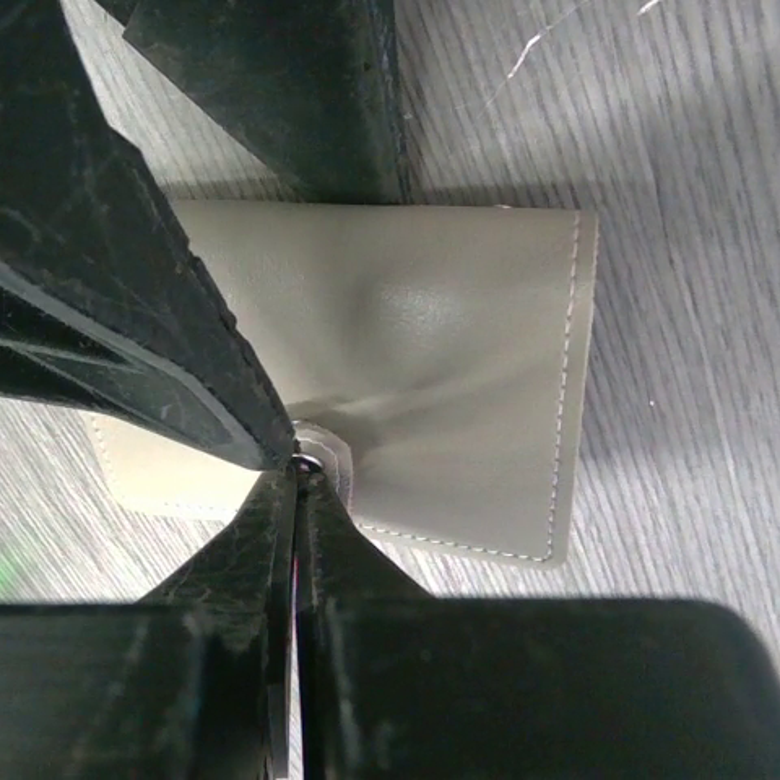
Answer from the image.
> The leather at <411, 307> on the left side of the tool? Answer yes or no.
No.
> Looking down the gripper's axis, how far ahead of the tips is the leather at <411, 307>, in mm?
10
